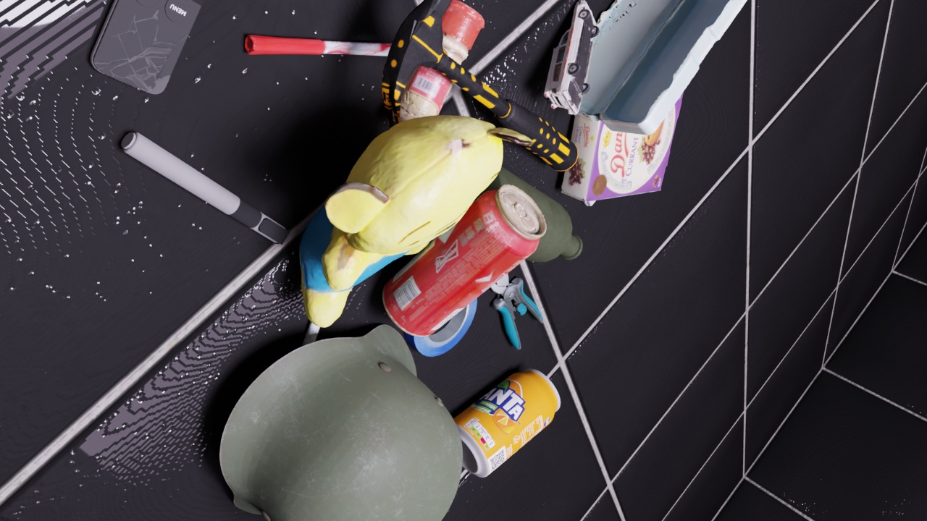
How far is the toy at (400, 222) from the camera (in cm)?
49.9
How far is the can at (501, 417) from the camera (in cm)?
84.2
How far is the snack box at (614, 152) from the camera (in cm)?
77.3
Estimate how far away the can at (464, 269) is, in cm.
60.2
